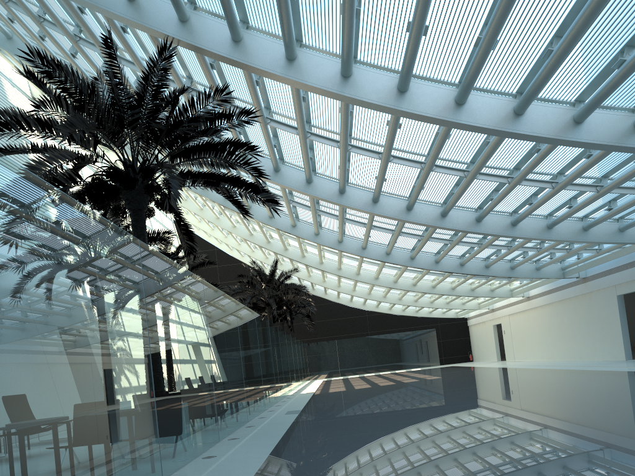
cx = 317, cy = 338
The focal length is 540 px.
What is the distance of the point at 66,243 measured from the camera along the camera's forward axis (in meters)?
4.26

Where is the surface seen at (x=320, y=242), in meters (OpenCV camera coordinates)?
(0.11, -3.75, 21.01)

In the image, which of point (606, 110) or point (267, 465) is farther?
point (606, 110)

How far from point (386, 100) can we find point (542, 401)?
584 centimetres

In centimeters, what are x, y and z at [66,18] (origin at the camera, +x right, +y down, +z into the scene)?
(-568, -724, 1221)

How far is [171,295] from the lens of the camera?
694cm

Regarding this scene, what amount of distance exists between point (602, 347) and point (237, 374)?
15.2 m

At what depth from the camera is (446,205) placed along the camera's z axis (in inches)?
552

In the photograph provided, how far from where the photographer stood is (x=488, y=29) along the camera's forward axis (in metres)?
6.86

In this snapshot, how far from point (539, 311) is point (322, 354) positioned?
16.4 m

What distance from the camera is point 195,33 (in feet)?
29.4

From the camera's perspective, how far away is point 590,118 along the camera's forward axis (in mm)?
8685

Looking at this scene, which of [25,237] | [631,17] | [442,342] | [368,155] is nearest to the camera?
[25,237]

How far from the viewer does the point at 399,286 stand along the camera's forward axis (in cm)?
2691

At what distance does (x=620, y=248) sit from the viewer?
1771 cm

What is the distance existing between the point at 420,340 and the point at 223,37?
3084 cm

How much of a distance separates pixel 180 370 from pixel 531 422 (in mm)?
4717

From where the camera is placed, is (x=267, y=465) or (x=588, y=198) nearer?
(x=267, y=465)

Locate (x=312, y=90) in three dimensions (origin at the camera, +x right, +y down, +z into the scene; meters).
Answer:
(-0.09, -4.14, 9.01)

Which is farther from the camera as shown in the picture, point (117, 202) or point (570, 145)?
point (117, 202)

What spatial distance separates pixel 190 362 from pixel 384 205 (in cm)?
915

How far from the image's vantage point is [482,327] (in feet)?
118

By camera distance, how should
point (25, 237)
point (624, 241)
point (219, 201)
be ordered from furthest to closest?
1. point (219, 201)
2. point (624, 241)
3. point (25, 237)
